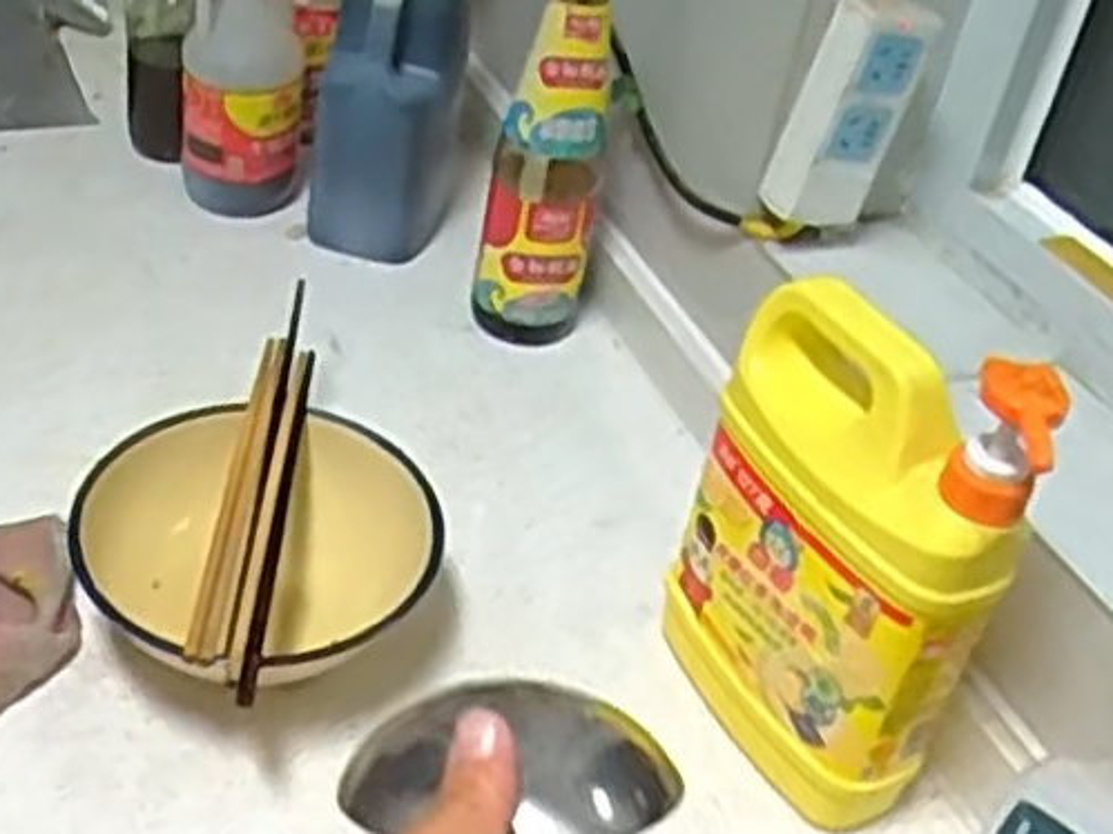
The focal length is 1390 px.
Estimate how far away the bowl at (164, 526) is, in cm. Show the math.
Endpoints: (68, 543), (445, 543)
Physical size ≈ 18.5 cm
Size in pixels = 445 - 68 = 377 px
Depth = focal length * physical size / size in pixels = 1390 * 18.5 / 377 = 68.2 cm
